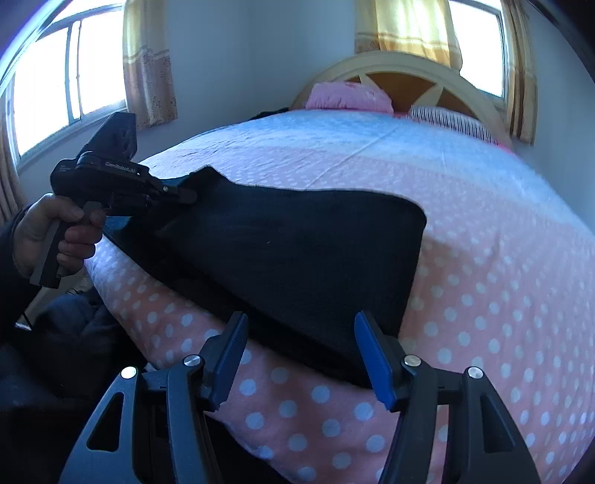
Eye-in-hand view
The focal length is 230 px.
dist the surface at [329, 149] to the surface at [391, 70] - 153.5 centimetres.
dist the surface at [196, 312] to the surface at [138, 314] - 5.7 centimetres.
dist the surface at [224, 72] to the surface at [376, 411] - 228.9 centimetres.
farthest of the surface at [224, 72] and the surface at [273, 257] - The surface at [224, 72].
the surface at [196, 312] depth estimate - 13.9 centimetres.
closest to lens, the surface at [391, 70] or the surface at [376, 411] - The surface at [376, 411].
